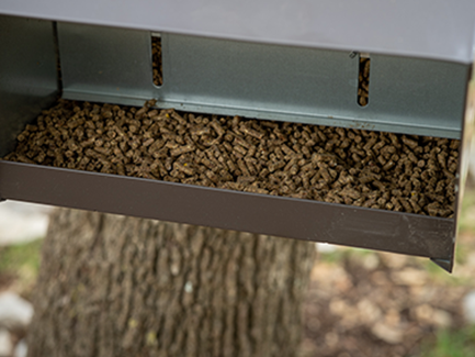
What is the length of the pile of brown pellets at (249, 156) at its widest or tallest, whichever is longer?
about 35.3 centimeters
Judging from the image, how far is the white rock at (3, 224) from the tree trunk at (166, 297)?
about 48.6 centimeters
